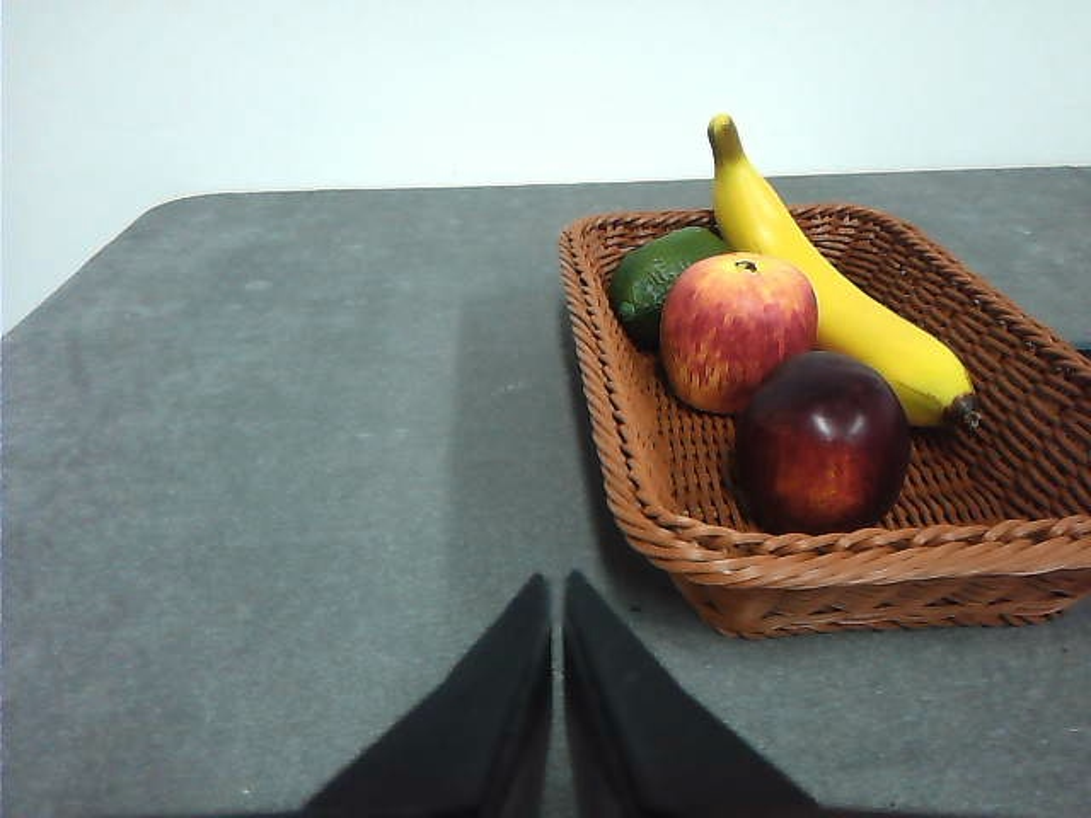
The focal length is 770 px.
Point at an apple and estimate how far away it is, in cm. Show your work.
Location: (740, 311)
Endpoints: (667, 379), (795, 267)
Apparent span = sqrt((795 - 667)^2 + (379 - 267)^2) = 170 px
Physical span: about 7.4 cm
Depth = focal length * physical span / apparent span = 770 * 7.4 / 170 = 33.5 cm
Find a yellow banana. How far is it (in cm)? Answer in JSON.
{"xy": [861, 328], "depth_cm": 35.6}
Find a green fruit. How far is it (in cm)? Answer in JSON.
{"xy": [641, 282], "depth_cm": 39.3}
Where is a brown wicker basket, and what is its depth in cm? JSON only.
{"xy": [982, 544], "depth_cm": 21.4}
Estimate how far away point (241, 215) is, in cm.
63.7
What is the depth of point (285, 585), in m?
0.284
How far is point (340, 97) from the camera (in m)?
0.653
